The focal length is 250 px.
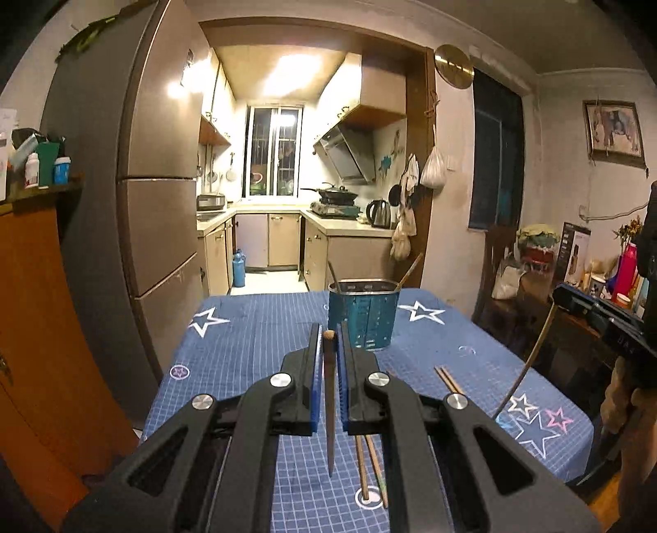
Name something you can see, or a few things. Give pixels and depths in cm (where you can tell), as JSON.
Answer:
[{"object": "chopstick", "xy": [328, 411]}, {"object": "blue utensil holder", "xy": [364, 313], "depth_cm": 49.9}, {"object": "blue star-patterned counter", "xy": [246, 352], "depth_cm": 49.5}]

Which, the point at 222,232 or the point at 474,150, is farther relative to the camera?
the point at 222,232

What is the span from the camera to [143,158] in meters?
0.540

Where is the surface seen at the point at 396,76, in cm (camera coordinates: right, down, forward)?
(47.8, -142.2, 137.7)

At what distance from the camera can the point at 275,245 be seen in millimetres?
3031

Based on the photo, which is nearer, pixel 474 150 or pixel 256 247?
pixel 474 150

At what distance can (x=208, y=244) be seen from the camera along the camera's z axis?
5.146 ft

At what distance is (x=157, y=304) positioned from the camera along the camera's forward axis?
694 millimetres

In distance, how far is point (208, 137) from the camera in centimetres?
229.6

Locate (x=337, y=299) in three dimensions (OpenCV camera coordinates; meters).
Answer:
(0.015, 0.054, 0.489)

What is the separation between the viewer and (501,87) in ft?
4.588

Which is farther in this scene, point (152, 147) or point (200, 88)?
point (200, 88)

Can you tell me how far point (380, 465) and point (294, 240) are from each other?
2.895 meters

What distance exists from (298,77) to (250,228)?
6.168 feet

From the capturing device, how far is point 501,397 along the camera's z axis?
0.356 m

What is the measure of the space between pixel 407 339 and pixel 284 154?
131.54 inches

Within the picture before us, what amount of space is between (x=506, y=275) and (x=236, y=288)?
2.563 metres

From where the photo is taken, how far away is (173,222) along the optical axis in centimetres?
80.9
